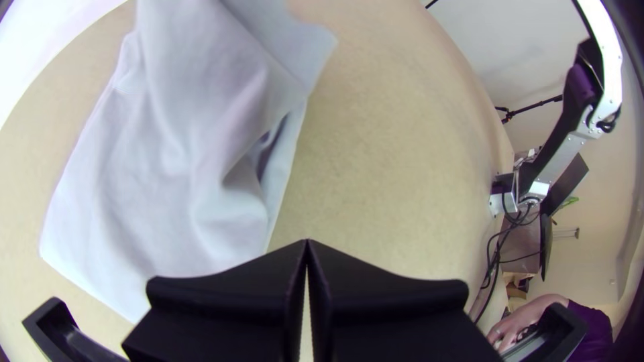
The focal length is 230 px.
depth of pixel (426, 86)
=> 33.0 centimetres
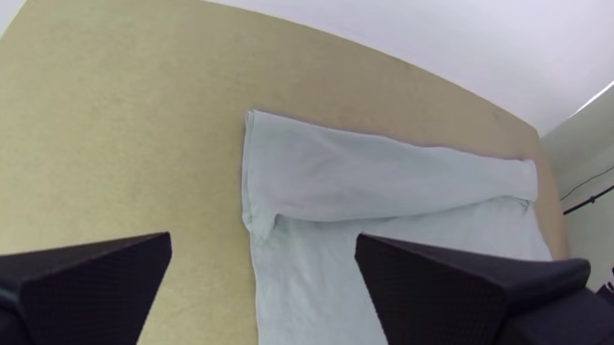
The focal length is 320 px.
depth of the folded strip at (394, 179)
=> 38.5 centimetres
